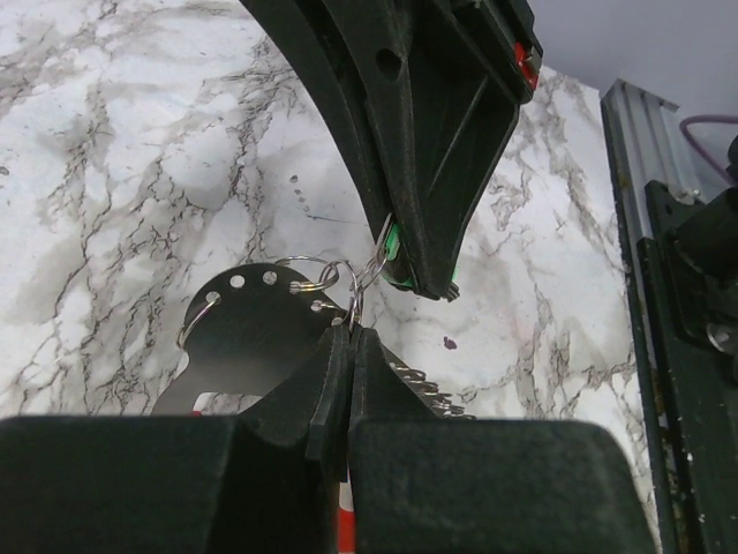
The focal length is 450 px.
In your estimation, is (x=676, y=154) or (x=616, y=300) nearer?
(x=616, y=300)

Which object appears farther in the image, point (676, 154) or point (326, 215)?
point (676, 154)

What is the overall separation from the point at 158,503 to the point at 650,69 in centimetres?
71.5

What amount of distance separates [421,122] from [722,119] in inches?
25.13

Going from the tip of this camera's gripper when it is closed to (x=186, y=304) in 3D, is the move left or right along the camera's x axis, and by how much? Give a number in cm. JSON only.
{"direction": "left", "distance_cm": 9.3}

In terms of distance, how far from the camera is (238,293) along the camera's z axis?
14.8cm

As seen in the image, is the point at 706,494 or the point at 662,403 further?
the point at 662,403

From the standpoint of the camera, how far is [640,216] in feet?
1.432

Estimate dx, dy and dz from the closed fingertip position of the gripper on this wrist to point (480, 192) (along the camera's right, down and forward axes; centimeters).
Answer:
(4.8, -5.3, 2.4)

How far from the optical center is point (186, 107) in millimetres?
327

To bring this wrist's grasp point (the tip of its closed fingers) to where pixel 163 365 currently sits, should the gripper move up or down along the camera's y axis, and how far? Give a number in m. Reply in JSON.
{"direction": "down", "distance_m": 0.021}

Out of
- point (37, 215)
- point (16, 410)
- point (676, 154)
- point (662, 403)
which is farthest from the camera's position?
point (676, 154)

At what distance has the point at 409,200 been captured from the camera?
15.2cm

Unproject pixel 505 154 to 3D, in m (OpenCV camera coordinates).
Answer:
(0.124, -0.120, 0.421)

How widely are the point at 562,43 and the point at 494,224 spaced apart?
1.194 feet

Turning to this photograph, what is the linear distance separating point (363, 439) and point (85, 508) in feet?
0.064

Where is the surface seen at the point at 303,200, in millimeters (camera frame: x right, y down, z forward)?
(-47, -56, 310)

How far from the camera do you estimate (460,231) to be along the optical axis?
0.567 ft

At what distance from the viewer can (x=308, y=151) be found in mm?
340

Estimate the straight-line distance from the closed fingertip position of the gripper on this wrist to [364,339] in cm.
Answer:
1.8

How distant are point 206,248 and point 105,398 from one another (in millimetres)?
98

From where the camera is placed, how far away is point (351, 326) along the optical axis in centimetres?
14.9

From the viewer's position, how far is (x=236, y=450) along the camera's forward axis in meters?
0.041

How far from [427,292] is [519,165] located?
0.300 meters

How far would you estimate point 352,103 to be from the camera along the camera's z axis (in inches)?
5.93

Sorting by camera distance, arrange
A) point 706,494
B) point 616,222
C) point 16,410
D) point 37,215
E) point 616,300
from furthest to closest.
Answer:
point 616,222 > point 616,300 > point 706,494 > point 37,215 > point 16,410

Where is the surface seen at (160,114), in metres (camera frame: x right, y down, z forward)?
(-0.149, -0.118, 0.315)
